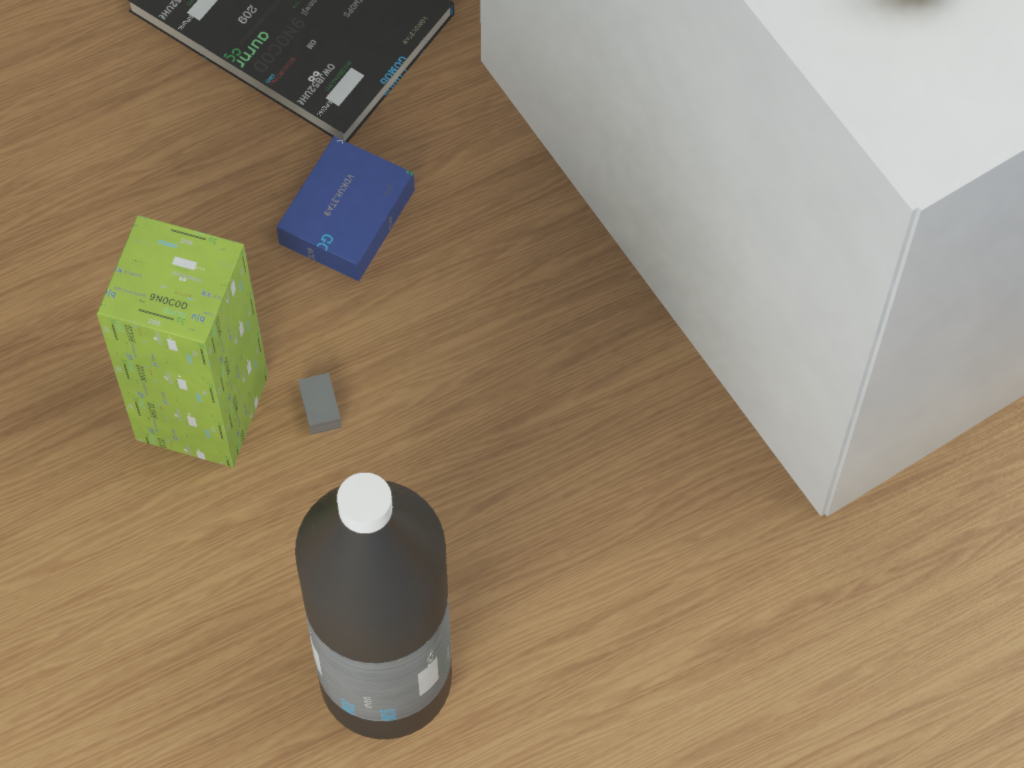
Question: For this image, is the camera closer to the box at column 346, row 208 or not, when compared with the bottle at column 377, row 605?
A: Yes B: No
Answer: B

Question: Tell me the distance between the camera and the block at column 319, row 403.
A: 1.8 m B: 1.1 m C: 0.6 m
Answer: A

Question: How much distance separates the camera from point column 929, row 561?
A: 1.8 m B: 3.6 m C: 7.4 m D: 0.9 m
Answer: A

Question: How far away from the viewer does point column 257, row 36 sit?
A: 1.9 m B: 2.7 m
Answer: A

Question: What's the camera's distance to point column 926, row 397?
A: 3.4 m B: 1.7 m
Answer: B

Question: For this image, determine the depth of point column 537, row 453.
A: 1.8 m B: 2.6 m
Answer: A

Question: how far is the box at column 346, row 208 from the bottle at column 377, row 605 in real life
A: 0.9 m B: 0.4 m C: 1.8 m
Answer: B

